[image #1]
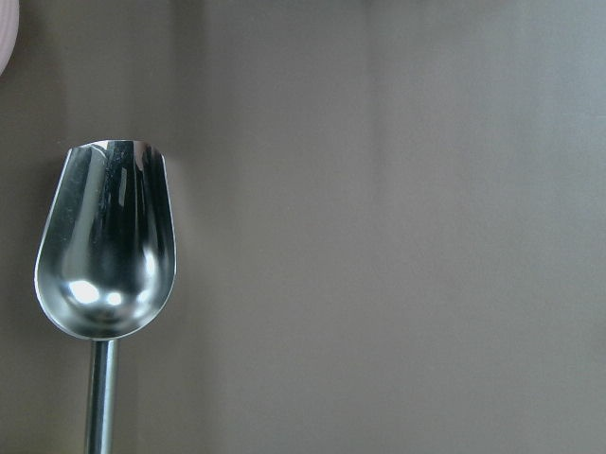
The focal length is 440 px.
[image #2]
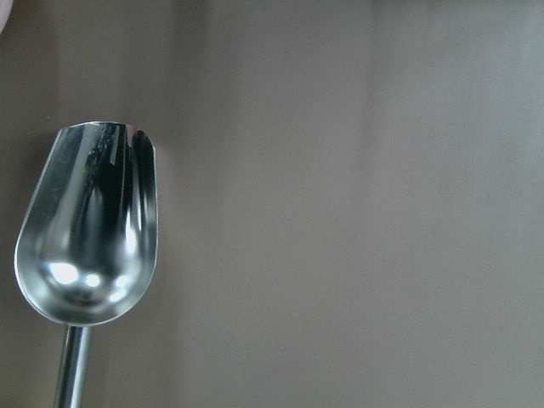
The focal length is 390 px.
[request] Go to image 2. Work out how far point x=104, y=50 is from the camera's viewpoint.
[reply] 30.0 centimeters
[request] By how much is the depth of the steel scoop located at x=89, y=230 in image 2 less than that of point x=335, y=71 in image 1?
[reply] 6.4 centimeters
